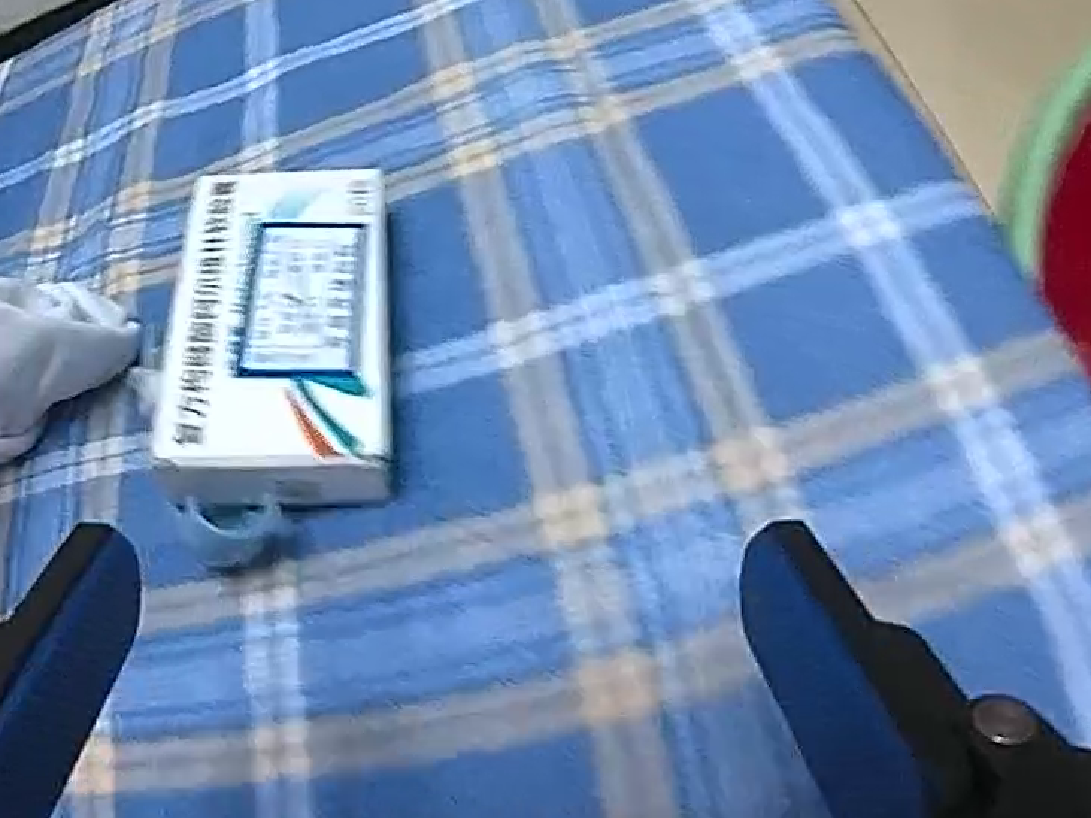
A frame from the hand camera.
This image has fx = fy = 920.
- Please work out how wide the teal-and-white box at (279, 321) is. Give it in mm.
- approx. 50 mm
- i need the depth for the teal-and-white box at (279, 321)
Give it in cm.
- approx. 20.5 cm
